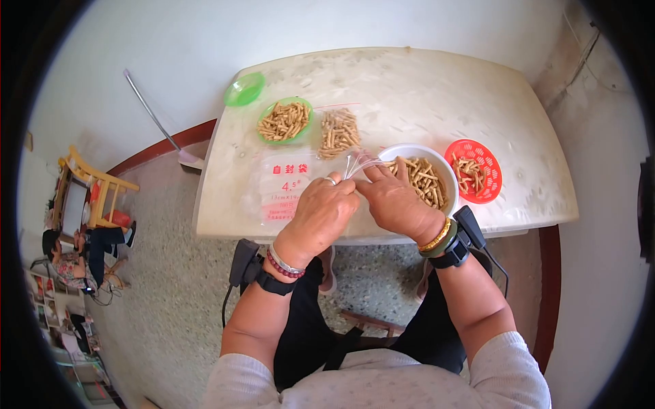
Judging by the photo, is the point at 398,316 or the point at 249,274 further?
the point at 398,316

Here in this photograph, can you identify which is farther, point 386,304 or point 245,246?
point 386,304

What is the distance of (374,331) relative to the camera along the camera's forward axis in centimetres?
77.3

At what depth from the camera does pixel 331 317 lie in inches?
31.93

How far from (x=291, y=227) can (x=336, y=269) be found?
62.5 centimetres

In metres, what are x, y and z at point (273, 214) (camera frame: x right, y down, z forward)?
(-0.145, 0.010, 0.479)

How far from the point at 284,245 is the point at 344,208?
9.6 cm

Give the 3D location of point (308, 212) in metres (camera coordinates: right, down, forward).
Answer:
(-0.036, 0.003, 0.279)

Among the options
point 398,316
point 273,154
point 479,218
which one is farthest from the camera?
point 398,316

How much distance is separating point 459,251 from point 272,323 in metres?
0.299

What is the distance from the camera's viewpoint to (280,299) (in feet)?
0.951

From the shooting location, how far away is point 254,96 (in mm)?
610

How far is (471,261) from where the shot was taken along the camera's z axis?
260 mm

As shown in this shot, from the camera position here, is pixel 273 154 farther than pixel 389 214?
Yes

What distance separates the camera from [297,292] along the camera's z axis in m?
0.389

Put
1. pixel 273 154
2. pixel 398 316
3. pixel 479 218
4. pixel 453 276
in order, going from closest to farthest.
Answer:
1. pixel 453 276
2. pixel 479 218
3. pixel 273 154
4. pixel 398 316

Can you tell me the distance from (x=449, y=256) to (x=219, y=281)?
1.073 meters

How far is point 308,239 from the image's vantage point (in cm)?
27.3

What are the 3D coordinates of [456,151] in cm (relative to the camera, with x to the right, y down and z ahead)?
(30.2, -14.7, 45.1)

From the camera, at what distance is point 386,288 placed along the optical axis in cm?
82.2

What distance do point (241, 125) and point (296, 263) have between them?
0.532 meters

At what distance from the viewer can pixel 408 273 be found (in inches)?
32.67

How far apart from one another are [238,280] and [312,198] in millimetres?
165
